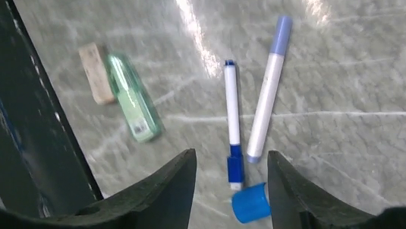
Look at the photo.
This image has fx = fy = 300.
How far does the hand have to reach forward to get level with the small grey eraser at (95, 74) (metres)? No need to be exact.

about 0.13m

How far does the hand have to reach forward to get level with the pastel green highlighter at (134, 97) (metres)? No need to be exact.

about 0.11m

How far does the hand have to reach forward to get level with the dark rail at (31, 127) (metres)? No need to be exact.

about 0.11m

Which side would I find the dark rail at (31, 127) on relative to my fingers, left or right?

left

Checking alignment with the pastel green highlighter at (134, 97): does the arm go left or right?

left

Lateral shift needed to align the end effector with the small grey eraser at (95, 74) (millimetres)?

left by 132mm

